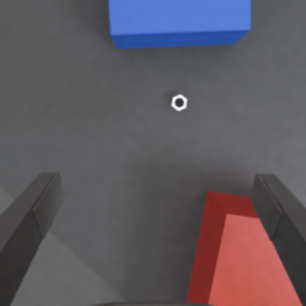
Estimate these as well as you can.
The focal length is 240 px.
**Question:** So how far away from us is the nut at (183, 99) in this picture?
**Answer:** The depth at the nut at (183, 99) is 16.8 cm.

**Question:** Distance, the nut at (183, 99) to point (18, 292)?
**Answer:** A straight line from the nut at (183, 99) to point (18, 292) would be 19.4 cm long.

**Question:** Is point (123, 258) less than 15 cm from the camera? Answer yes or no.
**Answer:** no

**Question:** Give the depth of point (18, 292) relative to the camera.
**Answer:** The distance from the camera to point (18, 292) is 19.2 cm.

